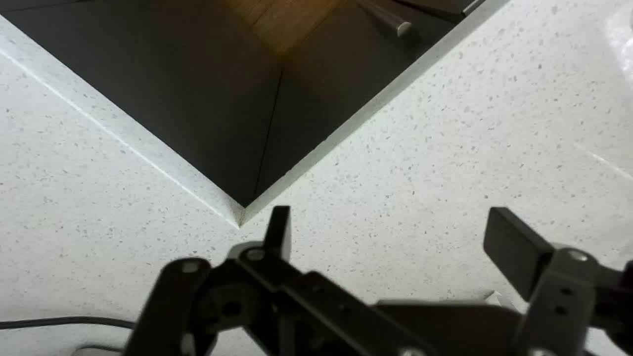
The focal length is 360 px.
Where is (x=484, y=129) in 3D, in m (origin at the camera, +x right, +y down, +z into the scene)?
(0.136, -0.041, 0.299)

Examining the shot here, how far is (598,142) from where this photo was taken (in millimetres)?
308

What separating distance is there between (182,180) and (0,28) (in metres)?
0.165

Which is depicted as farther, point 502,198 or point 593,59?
point 502,198

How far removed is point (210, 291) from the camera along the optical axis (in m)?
0.106

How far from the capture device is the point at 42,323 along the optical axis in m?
0.387

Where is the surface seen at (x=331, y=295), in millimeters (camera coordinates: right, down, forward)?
(3, 29, 89)

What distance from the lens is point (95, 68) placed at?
0.330 m

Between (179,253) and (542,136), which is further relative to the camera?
(179,253)

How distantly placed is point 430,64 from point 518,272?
187mm

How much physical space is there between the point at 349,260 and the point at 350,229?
0.039 metres

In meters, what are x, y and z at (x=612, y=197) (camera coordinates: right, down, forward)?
(0.273, 0.017, 0.338)

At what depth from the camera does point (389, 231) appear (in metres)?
0.348

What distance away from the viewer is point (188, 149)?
1.184 feet

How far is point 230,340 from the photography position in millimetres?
422

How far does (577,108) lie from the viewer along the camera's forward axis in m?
0.292

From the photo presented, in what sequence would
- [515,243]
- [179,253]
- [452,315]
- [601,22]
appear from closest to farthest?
[452,315]
[515,243]
[601,22]
[179,253]

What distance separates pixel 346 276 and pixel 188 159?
19.7 cm

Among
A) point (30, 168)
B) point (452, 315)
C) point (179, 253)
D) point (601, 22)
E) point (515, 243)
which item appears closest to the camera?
point (452, 315)

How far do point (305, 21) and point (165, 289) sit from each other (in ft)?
3.610

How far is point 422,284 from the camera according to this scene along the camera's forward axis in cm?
38.5

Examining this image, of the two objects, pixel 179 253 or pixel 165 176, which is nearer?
pixel 165 176

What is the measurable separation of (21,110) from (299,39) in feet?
3.007
